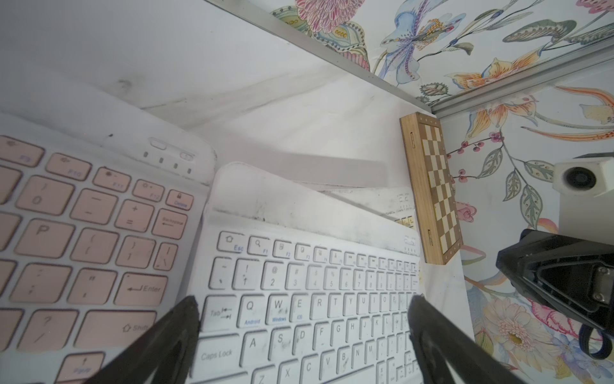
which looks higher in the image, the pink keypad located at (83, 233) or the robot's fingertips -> The pink keypad located at (83, 233).
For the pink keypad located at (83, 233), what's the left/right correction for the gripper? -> 107 mm to the left.
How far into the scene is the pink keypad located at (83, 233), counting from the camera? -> About 103 mm.
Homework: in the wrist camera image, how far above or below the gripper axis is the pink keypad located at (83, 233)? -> 23 mm up.
